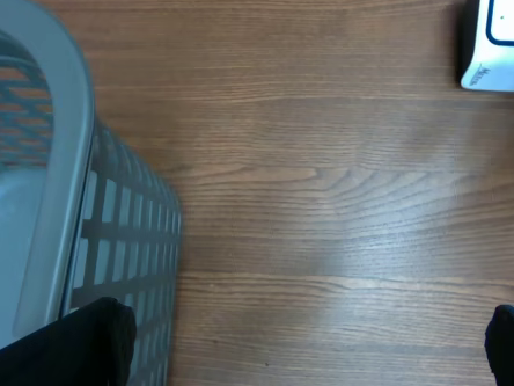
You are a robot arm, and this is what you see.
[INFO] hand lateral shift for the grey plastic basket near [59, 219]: left 0.10 meters
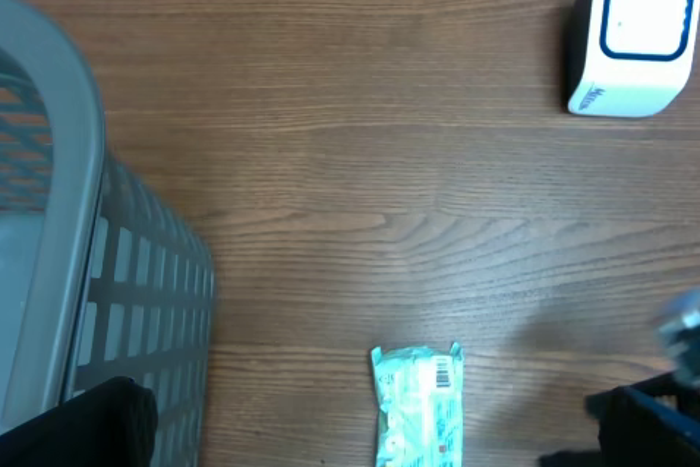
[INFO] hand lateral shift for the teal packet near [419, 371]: right 0.04 meters
